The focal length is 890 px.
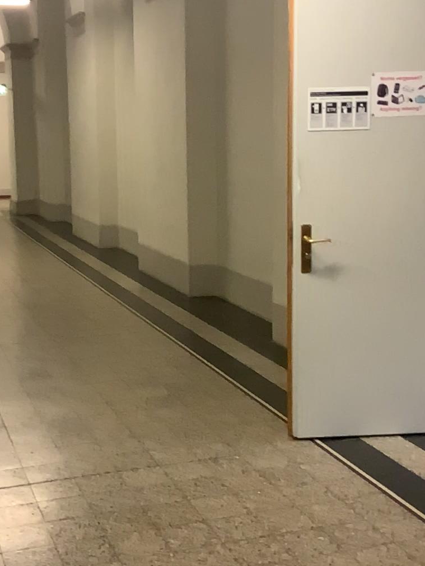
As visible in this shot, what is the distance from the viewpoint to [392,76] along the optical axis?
14.0ft

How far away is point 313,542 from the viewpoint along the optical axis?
11.1 feet

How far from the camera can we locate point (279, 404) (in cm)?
497

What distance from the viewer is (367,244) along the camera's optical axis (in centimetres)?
440

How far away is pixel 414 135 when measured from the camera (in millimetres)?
4328

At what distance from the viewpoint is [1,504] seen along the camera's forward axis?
3696 mm

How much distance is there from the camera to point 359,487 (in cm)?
389

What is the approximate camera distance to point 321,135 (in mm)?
4265

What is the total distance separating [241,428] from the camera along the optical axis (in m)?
4.65

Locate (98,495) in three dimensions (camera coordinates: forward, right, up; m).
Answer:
(3.80, -0.48, -0.90)
